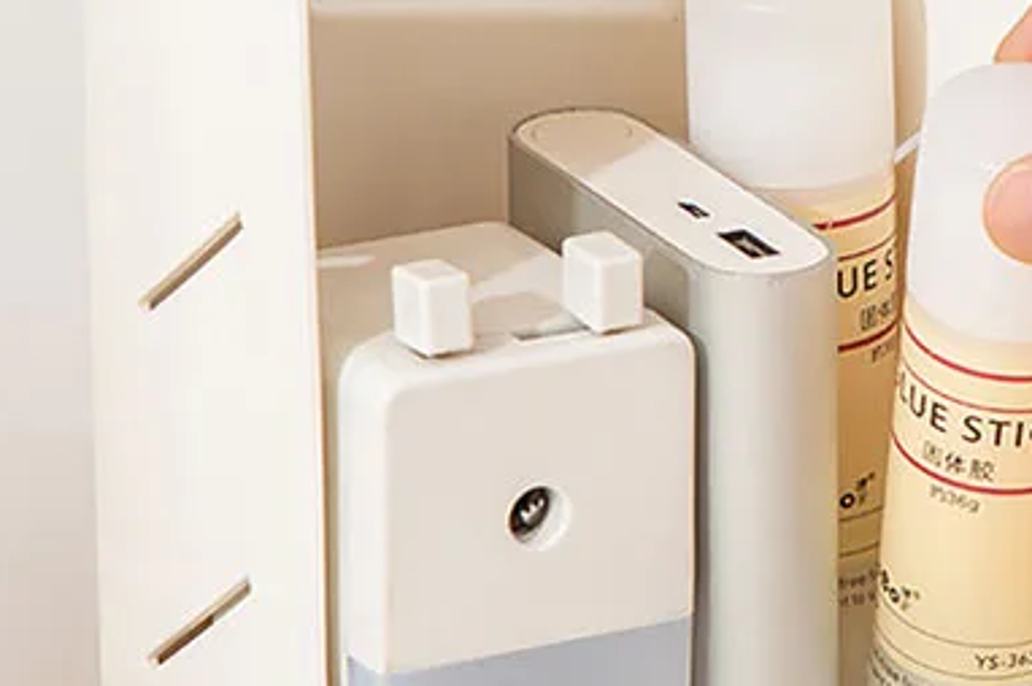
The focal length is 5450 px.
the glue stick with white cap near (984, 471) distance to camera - 0.811 m
